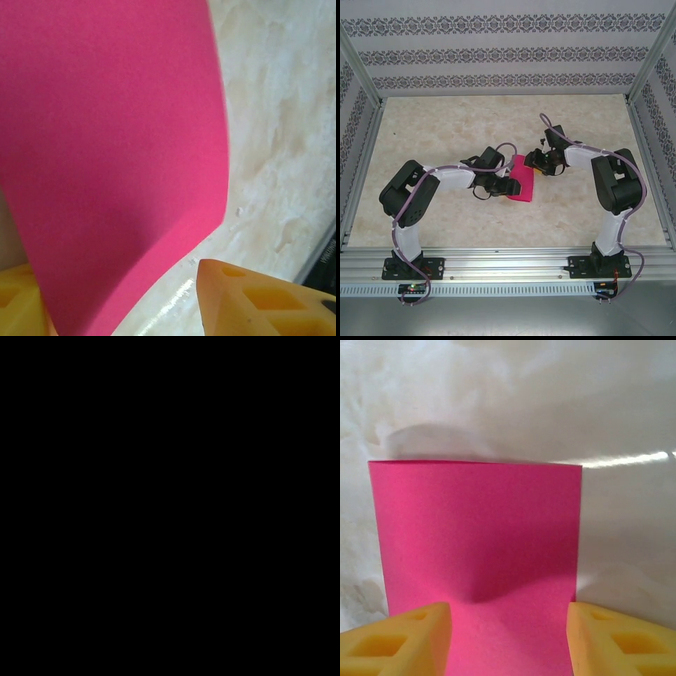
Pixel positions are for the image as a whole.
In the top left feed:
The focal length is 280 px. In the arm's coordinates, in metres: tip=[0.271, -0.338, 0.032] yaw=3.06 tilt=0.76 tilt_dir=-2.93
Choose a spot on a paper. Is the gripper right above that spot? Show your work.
Paper: at (106, 140)
Where the gripper would land: (115, 259)
Gap right in the image ≈ 0.000 m
Gap up in the image ≈ 0.043 m
Image right, in the arm's axes = (cos(yaw), sin(yaw)) = (cos(3.06), sin(3.06)) = (-0.997, 0.082)
Image up, in the arm's axes = (-sin(yaw), cos(yaw)) = (-0.082, -0.997)
Move = gap right × image right + gap up × image up = 0.000 × (-0.997, 0.082) + 0.043 × (-0.082, -0.997) = (-0.004, -0.043) m
New position = tip + move = (0.271, -0.338) + (-0.004, -0.043) = (0.267, -0.381) m
Distance to move = √((-0.004)² + (-0.043)²) = 0.043 m
Lined up (within 0.02 m)? 0.043 ≥ 0.02, so no
